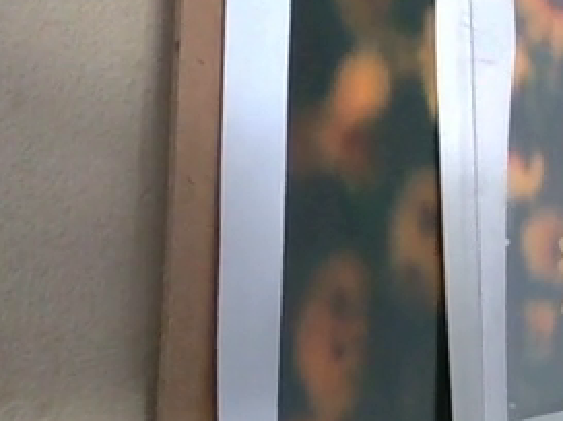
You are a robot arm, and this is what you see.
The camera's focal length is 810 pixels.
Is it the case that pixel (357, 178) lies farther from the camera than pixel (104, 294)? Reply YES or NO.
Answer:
YES
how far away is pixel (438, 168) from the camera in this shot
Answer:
19.7 centimetres
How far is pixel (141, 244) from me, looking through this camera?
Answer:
14.6 centimetres
